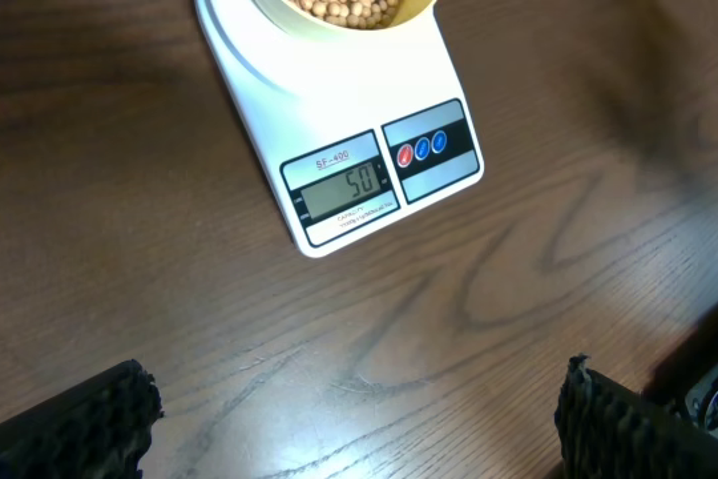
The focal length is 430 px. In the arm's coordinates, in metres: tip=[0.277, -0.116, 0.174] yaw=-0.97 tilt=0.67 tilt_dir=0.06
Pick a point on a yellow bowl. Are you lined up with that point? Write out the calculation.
Yellow bowl: at (297, 21)
Spot straight below the gripper: (247, 322)
Gap right in the picture ~ 0.008 m
Gap up in the picture ~ 0.152 m
Picture right, in the arm's axes = (cos(yaw), sin(yaw)) = (cos(-0.97), sin(-0.97)) = (0.565, -0.825)
Picture up, in the arm's axes = (-sin(yaw), cos(yaw)) = (0.825, 0.565)
Move = gap right * picture right + gap up * picture up = 0.008 * (0.565, -0.825) + 0.152 * (0.825, 0.565) = (0.130, 0.079) m
Target = tip + move = (0.277, -0.116) + (0.130, 0.079) = (0.407, -0.037) m
Distance to move = sqrt(0.130**2 + 0.079**2) = 0.152 m
Lined up (within 0.02 m)? 0.152 >= 0.02, so no
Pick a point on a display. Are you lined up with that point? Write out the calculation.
Display: at (353, 185)
Spot straight below the gripper: (247, 322)
Gap right in the picture ~ 0.060 m
Gap up in the picture ~ 0.086 m
Picture right, in the arm's axes = (cos(yaw), sin(yaw)) = (cos(-0.97), sin(-0.97)) = (0.565, -0.825)
Picture up, in the arm's axes = (-sin(yaw), cos(yaw)) = (0.825, 0.565)
Move = gap right * picture right + gap up * picture up = 0.060 * (0.565, -0.825) + 0.086 * (0.825, 0.565) = (0.105, -0.001) m
Target = tip + move = (0.277, -0.116) + (0.105, -0.001) = (0.382, -0.117) m
Distance to move = sqrt(0.105**2 + (-0.001)**2) = 0.105 m
Lined up (within 0.02 m)? 0.105 >= 0.02, so no
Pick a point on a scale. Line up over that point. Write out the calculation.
Scale: at (353, 105)
Spot straight below the gripper: (247, 322)
Gap right in the picture ~ 0.056 m
Gap up in the picture ~ 0.135 m
Picture right, in the arm's axes = (cos(yaw), sin(yaw)) = (cos(-0.97), sin(-0.97)) = (0.565, -0.825)
Picture up, in the arm's axes = (-sin(yaw), cos(yaw)) = (0.825, 0.565)
Move = gap right * picture right + gap up * picture up = 0.056 * (0.565, -0.825) + 0.135 * (0.825, 0.565) = (0.143, 0.030) m
Target = tip + move = (0.277, -0.116) + (0.143, 0.030) = (0.420, -0.086) m
Distance to move = sqrt(0.143**2 + 0.030**2) = 0.146 m
Lined up before the move (within 0.02 m)? 0.146 >= 0.02, so no
